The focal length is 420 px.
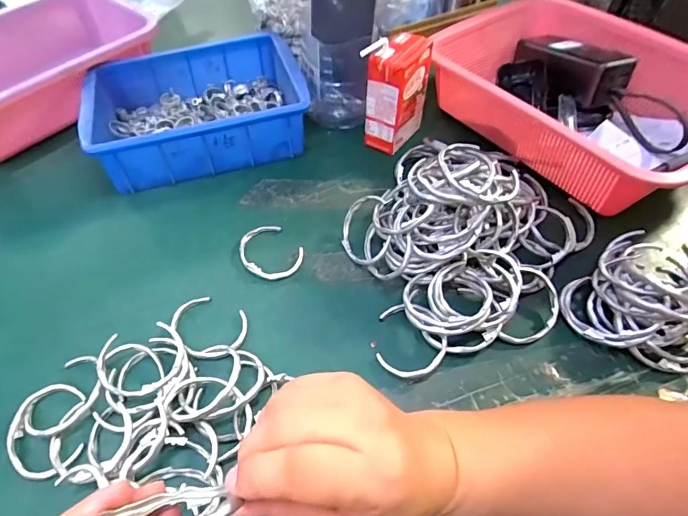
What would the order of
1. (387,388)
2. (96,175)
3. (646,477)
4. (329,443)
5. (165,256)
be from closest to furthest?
(329,443) → (646,477) → (387,388) → (165,256) → (96,175)

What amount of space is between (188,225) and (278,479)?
0.33 m

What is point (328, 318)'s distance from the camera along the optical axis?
372 millimetres

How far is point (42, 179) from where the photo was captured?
46.8cm

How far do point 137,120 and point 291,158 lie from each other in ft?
0.72

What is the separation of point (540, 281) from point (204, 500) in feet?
1.03

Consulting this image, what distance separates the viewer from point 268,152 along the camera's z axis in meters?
0.48

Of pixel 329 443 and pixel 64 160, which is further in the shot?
pixel 64 160

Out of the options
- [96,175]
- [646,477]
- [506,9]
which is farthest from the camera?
[506,9]

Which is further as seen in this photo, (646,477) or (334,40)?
(334,40)

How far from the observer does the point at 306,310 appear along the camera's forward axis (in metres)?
0.38

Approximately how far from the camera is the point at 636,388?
34.5cm

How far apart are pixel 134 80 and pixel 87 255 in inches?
9.68

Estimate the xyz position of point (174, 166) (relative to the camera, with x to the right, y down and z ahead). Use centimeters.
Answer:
(-18.9, -10.2, 45.0)

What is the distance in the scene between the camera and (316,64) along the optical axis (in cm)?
48.2

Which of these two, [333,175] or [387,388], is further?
[333,175]

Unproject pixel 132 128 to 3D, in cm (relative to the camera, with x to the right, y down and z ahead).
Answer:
(-26.8, -16.4, 50.8)

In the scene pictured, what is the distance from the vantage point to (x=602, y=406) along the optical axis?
0.888 ft

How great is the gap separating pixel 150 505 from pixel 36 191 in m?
0.42

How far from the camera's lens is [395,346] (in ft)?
1.18

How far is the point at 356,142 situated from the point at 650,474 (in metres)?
0.41

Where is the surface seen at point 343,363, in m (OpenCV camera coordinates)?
(-0.002, 0.086, 0.346)

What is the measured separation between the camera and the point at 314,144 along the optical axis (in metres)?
0.52
